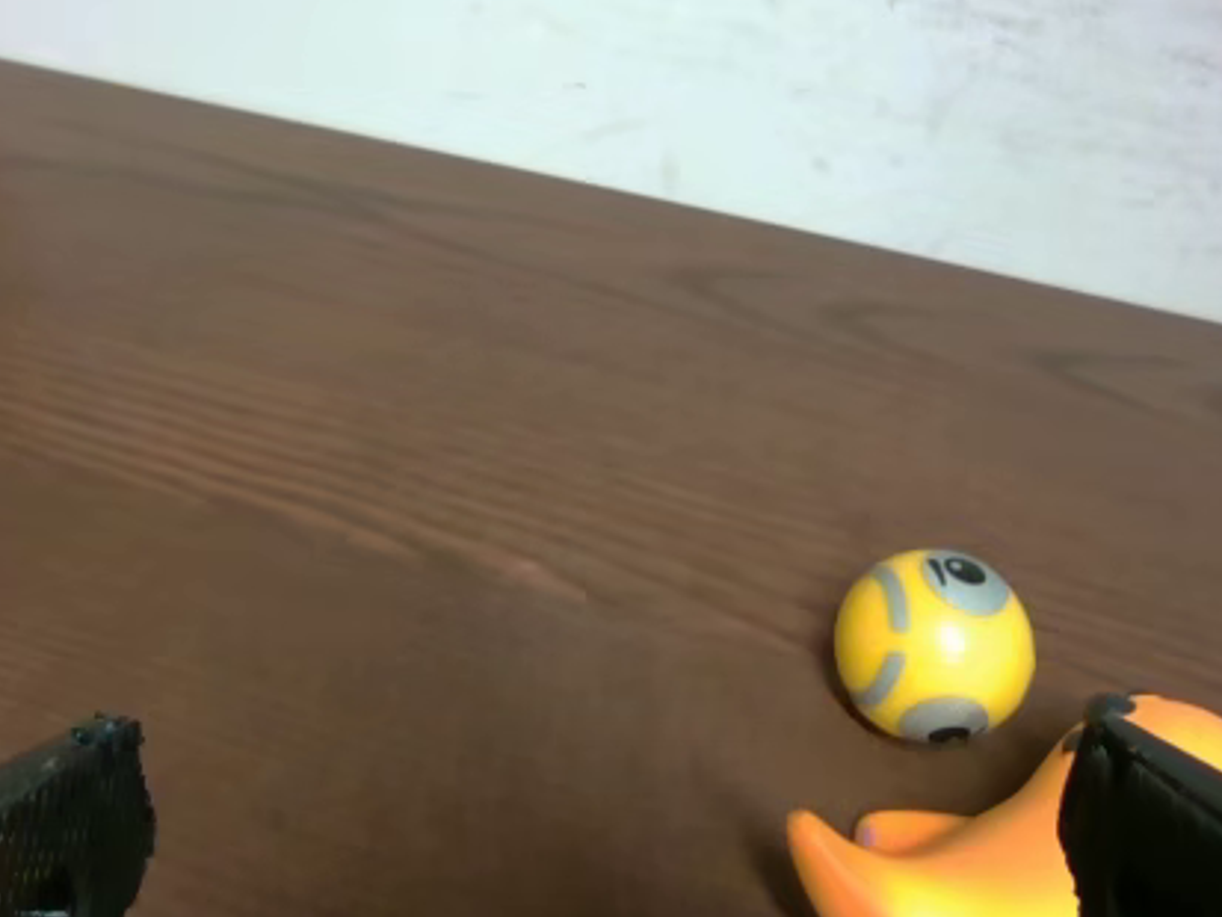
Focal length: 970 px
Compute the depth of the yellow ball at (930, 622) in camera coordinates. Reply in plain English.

It's roughly 27.3cm from the lens.

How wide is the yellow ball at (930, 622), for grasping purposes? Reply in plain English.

I'd put it at 5.6cm.

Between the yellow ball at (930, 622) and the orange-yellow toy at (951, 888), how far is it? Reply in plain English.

Best guess: 8.5cm.

